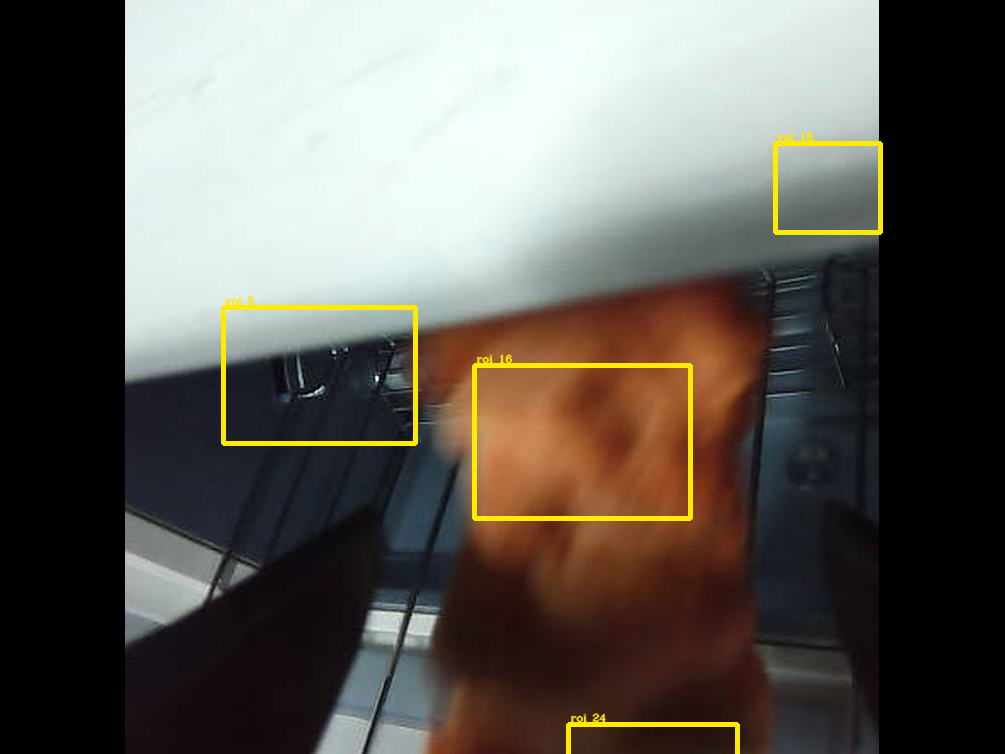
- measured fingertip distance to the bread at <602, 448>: 3.3 centimeters
